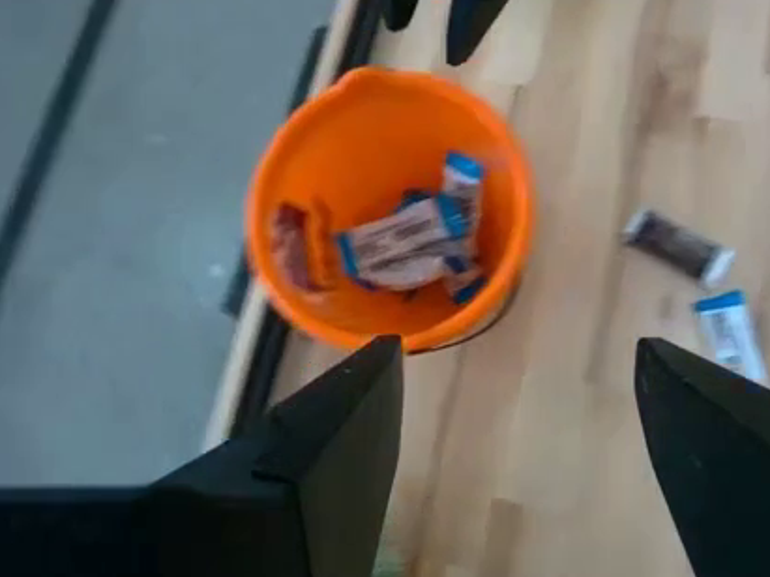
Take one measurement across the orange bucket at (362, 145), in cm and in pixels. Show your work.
Actual size ≈ 16.8 cm
Edge pixels: (247, 195), (530, 227)
Size in pixels = √((530 − 247)² + (227 − 195)²) = 285 px
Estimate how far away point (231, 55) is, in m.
1.516
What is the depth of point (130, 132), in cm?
151.4
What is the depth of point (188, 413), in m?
1.352
